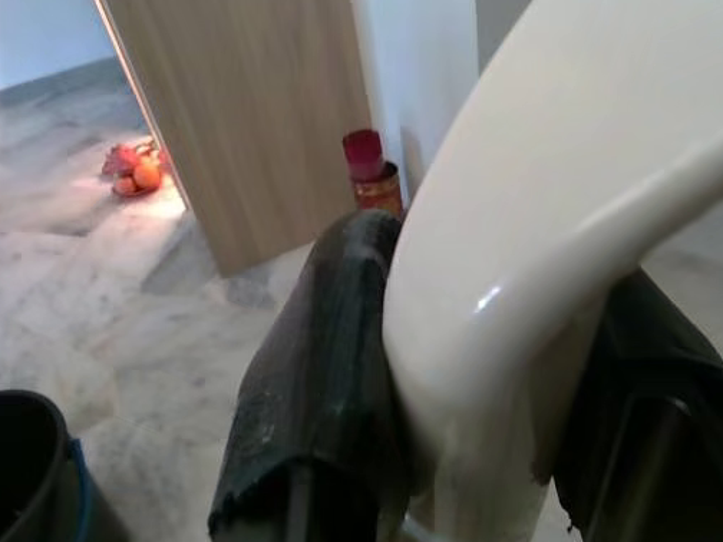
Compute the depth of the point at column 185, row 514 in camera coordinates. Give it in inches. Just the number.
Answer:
37.3
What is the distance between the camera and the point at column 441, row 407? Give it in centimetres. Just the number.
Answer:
6.4
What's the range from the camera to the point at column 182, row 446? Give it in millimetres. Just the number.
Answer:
1036
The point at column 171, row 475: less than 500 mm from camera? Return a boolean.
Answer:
false
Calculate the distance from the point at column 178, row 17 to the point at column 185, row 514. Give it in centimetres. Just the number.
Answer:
84.3
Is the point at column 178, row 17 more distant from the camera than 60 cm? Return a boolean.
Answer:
true
